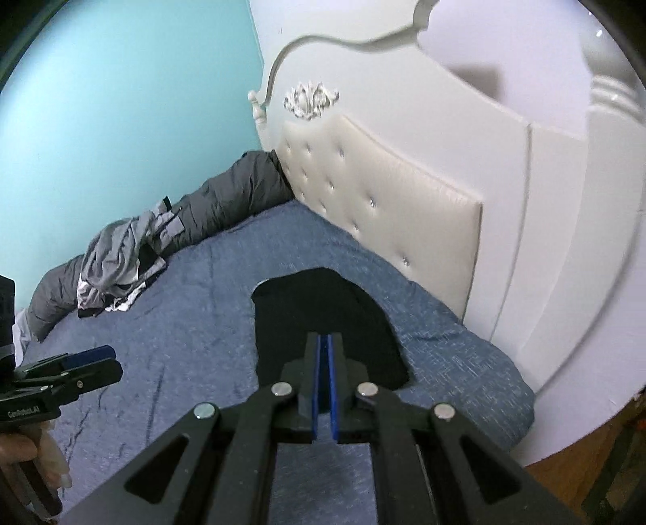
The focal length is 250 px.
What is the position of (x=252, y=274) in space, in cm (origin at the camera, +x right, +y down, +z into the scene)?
(-19.8, -0.9, 68.0)

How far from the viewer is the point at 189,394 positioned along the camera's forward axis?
403mm

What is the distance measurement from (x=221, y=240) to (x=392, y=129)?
2.575 ft

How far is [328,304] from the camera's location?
1.377ft

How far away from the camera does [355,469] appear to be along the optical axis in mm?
239

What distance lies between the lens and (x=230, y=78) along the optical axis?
0.882 meters

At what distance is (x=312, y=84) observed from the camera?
1.509ft

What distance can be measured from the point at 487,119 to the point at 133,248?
1080mm

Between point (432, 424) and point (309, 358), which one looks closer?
point (432, 424)

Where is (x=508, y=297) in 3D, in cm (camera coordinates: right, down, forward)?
(25.7, 2.7, 27.4)

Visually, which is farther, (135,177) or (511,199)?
(135,177)

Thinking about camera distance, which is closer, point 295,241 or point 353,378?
point 353,378

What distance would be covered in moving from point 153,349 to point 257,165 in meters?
0.762

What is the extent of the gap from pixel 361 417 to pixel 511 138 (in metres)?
0.286

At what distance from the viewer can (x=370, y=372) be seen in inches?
11.99

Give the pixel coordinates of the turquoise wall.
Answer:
(141, 101)

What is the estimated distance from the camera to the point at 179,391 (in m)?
0.414

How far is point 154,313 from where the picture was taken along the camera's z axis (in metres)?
0.657
